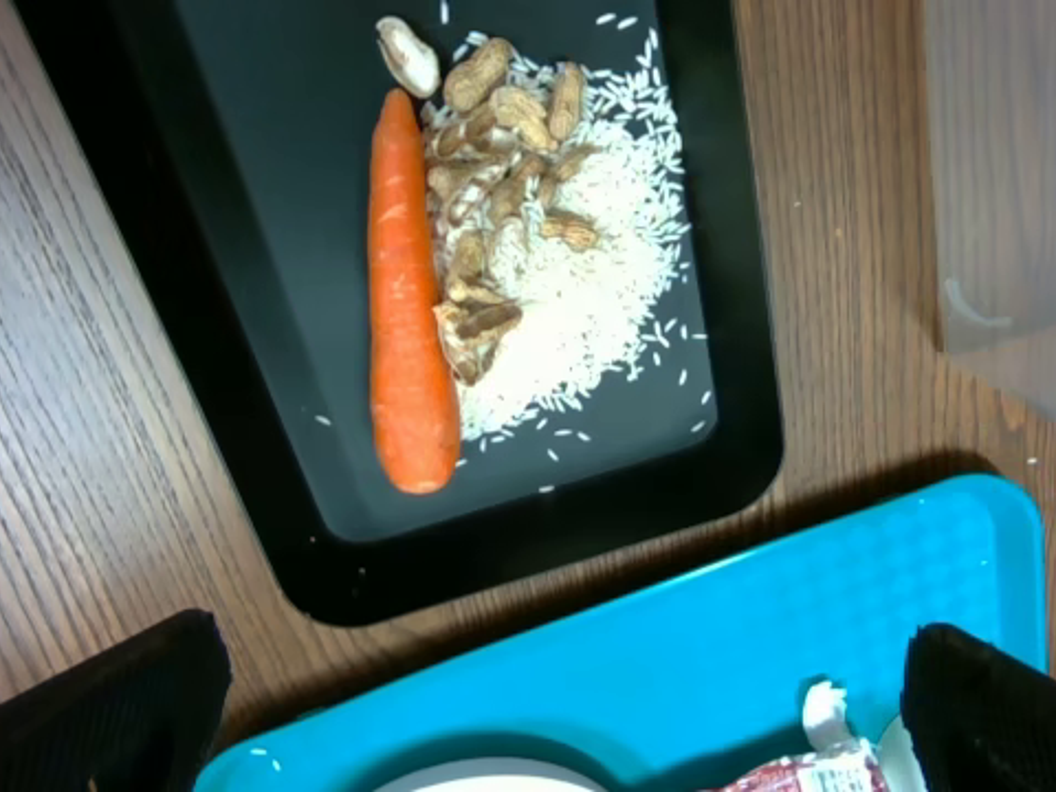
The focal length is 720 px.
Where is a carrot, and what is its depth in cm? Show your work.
Pixel: (412, 287)
Edges: (383, 103), (422, 492)
Apparent size = √((422 − 383)² + (492 − 103)²) = 391 px
Physical size ≈ 13.0 cm
Depth = focal length × physical size / apparent size = 720 × 13.0 / 391 = 23.9 cm
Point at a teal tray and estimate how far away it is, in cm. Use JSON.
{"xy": [786, 617], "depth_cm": 34.7}
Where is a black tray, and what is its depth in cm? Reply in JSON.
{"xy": [258, 331], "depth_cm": 25.2}
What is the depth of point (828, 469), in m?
0.324
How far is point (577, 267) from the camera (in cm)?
25.2
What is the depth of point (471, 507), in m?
0.292
